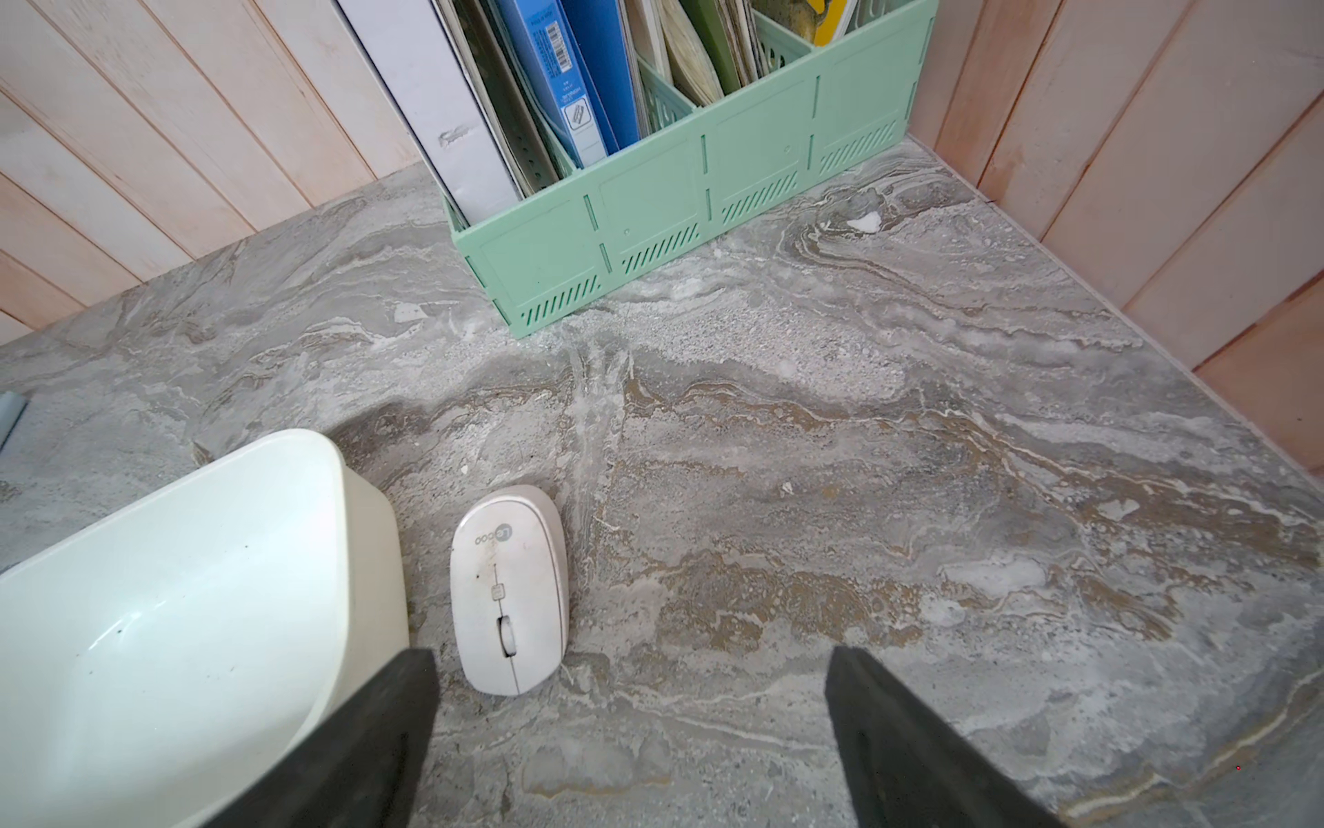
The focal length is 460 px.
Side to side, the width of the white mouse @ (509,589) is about 6 cm.
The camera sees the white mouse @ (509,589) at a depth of 23 cm.
